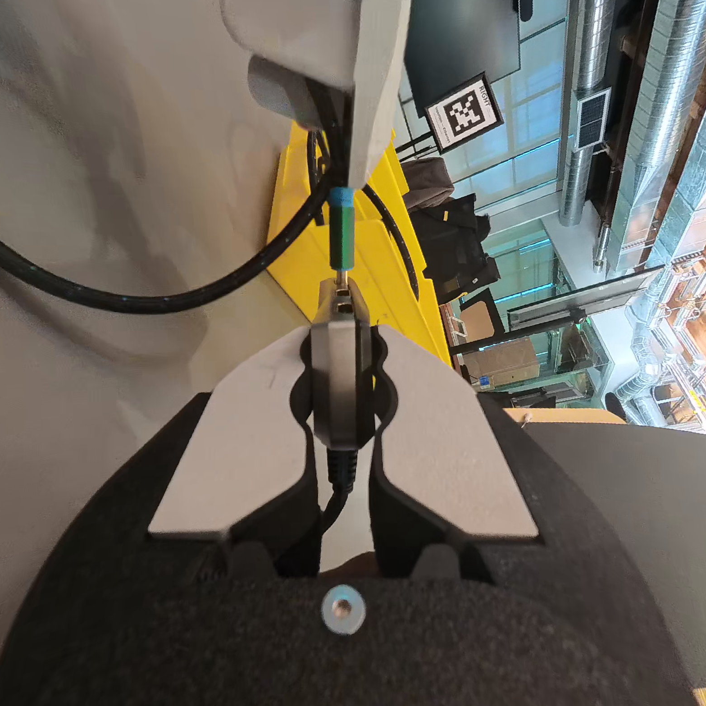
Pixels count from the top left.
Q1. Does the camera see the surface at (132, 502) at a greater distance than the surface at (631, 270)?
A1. No

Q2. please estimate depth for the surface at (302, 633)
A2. 4.6 centimetres

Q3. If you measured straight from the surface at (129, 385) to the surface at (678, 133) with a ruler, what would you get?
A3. 478.1 centimetres

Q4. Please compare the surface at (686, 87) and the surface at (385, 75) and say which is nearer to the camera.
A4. The surface at (385, 75)

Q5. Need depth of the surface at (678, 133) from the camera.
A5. 332.2 centimetres

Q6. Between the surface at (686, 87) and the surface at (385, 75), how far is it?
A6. 440.0 centimetres

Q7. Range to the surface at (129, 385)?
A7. 15.3 centimetres

